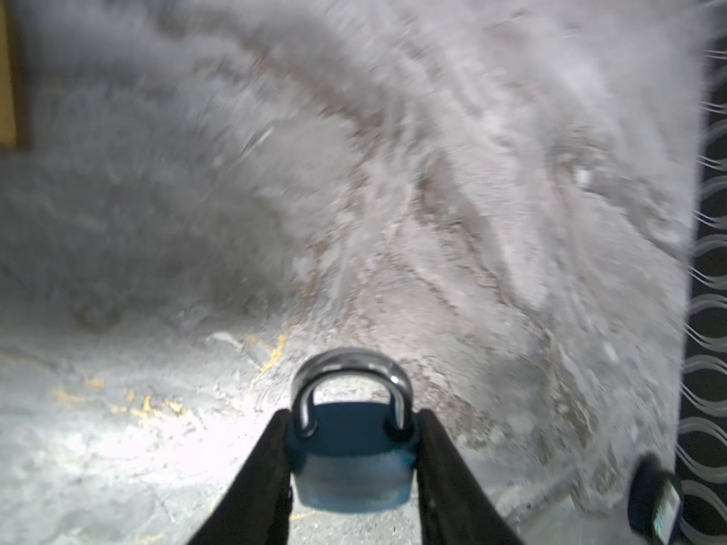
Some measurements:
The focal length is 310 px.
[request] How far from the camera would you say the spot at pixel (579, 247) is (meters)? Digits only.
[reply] 0.295
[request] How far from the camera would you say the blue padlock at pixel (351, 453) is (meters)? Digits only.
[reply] 0.082
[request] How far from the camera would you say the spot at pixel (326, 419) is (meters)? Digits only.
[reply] 0.089
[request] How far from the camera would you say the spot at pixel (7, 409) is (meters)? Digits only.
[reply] 0.112
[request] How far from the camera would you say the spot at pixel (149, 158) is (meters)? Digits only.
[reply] 0.126
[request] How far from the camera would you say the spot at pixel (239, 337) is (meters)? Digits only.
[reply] 0.150
